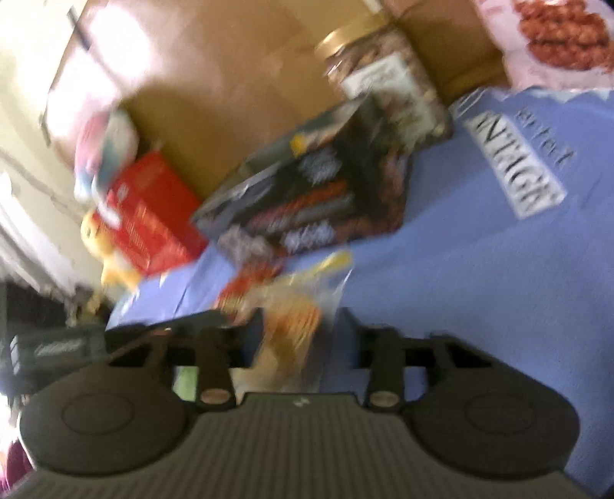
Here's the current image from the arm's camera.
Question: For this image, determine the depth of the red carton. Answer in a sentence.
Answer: Its depth is about 41.6 centimetres.

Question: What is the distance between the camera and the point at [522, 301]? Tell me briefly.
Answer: 9.6 centimetres from the camera.

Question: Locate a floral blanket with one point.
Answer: I can't spot any floral blanket.

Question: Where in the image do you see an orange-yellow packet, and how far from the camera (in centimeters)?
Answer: [292, 323], 14.5 centimetres

